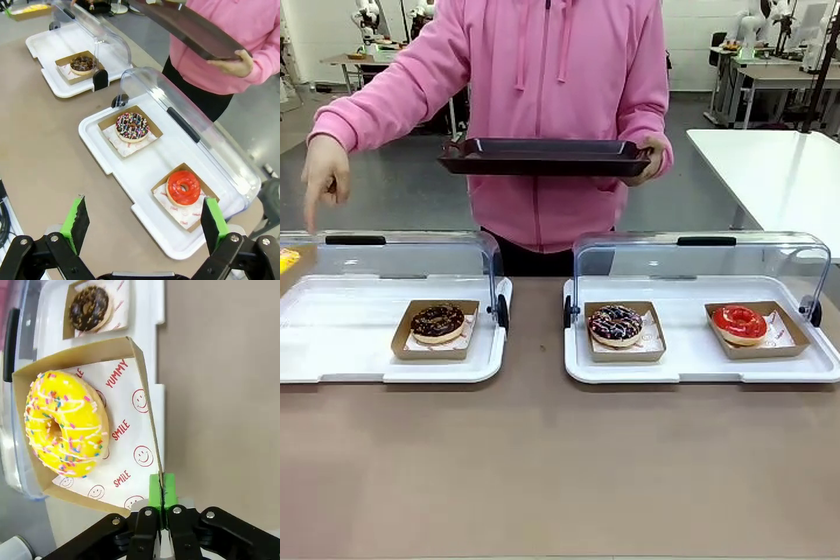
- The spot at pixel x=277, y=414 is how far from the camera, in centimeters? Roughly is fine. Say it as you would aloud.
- Twenty-eight centimetres
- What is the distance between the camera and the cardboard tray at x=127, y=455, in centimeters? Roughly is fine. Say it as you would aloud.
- Eighteen centimetres
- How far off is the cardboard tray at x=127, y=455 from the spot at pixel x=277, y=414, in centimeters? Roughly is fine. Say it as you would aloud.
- Twenty-five centimetres
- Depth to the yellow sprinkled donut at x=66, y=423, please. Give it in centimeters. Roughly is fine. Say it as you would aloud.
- Fifteen centimetres
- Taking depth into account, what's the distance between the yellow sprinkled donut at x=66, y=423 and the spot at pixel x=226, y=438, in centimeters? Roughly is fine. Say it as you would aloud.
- Twenty-six centimetres
